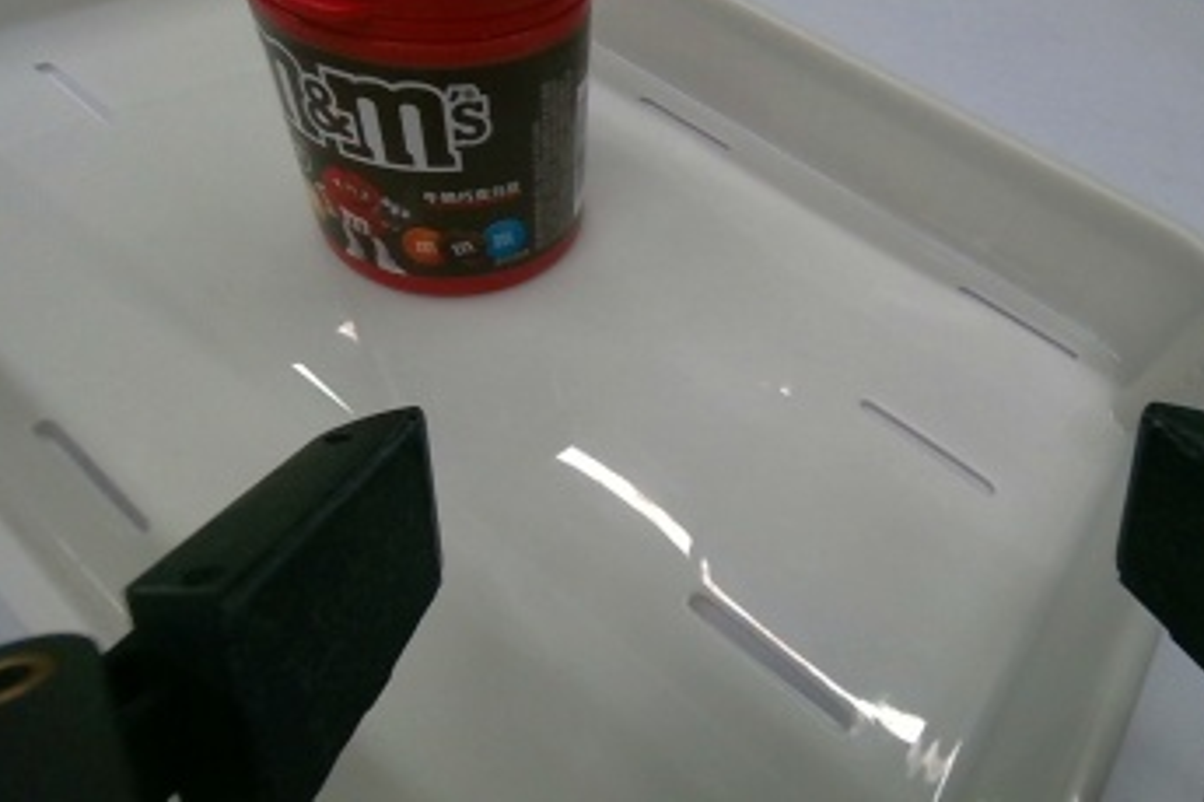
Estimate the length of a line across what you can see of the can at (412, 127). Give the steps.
Physical size ≈ 5.9 cm
Edge pixels: (288, 127), (582, 127)
Apparent size = 582 - 288 = 294 px
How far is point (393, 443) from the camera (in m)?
0.079
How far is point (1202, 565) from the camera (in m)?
0.079
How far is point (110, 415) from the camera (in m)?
0.151
